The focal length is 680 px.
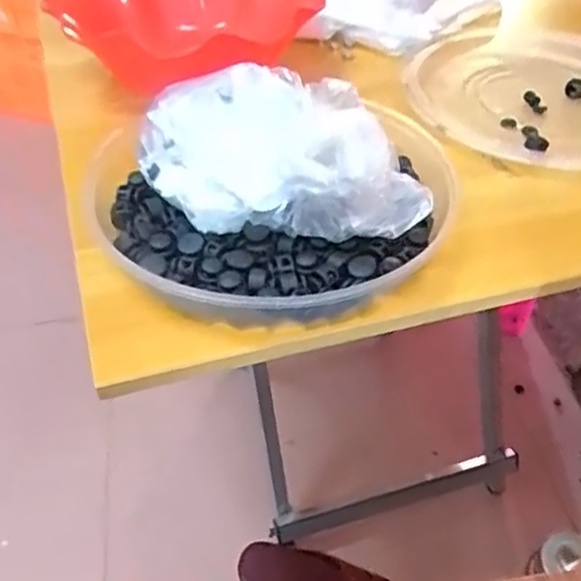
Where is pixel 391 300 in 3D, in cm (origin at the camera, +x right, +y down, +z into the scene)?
(6.0, 0.6, 40.3)

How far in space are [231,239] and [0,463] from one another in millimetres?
1572

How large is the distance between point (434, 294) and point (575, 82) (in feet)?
0.941

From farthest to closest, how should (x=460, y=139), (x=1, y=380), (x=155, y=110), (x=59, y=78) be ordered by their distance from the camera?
1. (x=1, y=380)
2. (x=59, y=78)
3. (x=460, y=139)
4. (x=155, y=110)

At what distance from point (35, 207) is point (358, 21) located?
3.460 ft

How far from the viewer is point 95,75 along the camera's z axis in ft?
2.023

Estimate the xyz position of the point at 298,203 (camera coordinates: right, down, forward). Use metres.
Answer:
(0.005, -0.050, 0.396)

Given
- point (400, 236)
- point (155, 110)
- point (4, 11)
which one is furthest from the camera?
point (4, 11)

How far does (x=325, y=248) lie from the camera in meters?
0.416

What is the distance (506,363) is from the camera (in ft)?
3.308

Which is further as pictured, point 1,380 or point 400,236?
point 1,380

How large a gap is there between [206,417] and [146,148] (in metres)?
1.231

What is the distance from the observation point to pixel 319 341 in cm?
39.4

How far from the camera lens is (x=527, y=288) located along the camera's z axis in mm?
426

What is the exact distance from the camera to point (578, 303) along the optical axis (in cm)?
108.0

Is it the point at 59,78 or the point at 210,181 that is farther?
the point at 59,78

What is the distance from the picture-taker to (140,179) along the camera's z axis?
0.471 m

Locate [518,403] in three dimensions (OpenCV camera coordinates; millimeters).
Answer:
(338, 168, 1006)

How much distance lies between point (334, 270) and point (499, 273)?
115mm

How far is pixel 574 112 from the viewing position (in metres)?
0.571

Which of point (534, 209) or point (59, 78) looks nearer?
point (534, 209)

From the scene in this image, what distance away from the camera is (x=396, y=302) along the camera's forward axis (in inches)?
15.85

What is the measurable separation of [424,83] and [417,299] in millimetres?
279
